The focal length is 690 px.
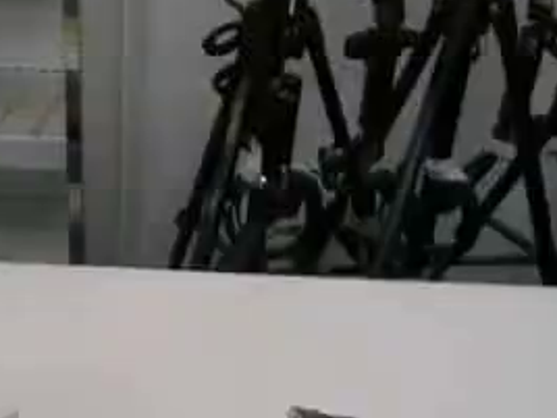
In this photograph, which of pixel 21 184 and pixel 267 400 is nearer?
pixel 267 400

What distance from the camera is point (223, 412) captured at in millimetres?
307

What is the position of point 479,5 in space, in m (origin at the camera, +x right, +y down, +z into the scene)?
(0.260, -0.269, 1.028)

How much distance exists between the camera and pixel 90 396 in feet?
1.00

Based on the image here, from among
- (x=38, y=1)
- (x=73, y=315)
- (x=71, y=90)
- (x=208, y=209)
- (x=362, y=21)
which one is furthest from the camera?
(x=362, y=21)

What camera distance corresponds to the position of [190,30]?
4.345 feet

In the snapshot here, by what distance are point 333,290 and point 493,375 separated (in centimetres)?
10.5

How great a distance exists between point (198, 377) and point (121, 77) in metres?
1.04

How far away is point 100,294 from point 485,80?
928 millimetres

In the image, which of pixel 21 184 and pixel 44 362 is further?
pixel 21 184

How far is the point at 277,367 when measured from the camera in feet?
1.14

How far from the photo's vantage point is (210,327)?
0.37 metres

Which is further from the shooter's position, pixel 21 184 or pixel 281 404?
pixel 21 184

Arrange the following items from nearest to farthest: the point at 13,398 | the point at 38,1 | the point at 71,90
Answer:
the point at 13,398 < the point at 71,90 < the point at 38,1

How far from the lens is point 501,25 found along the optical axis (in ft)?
3.48

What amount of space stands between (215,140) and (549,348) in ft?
2.76

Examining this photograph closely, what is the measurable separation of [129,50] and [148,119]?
13.4cm

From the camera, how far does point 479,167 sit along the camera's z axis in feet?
3.86

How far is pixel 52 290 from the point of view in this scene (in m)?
0.39

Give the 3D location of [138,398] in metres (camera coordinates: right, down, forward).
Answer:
(-0.065, 0.088, 0.308)

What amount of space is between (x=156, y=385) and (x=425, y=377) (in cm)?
13.4

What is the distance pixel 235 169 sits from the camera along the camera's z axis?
3.239ft

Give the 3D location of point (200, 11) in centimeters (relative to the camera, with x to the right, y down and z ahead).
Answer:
(-15.1, -36.4, 132.0)
